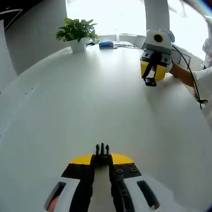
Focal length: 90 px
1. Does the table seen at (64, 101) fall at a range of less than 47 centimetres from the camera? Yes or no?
yes
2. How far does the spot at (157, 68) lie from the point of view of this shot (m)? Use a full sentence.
The range from the camera to the spot at (157, 68) is 0.198 metres.
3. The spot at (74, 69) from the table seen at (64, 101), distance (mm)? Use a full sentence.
The distance separating the spot at (74, 69) and the table seen at (64, 101) is roughly 227 millimetres.
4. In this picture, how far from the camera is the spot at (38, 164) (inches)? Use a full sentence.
Seen from the camera, the spot at (38, 164) lies at a depth of 4.2 inches.
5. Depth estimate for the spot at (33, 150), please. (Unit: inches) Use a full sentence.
The spot at (33, 150) is at a depth of 4.9 inches.
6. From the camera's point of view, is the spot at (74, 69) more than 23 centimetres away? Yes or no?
yes
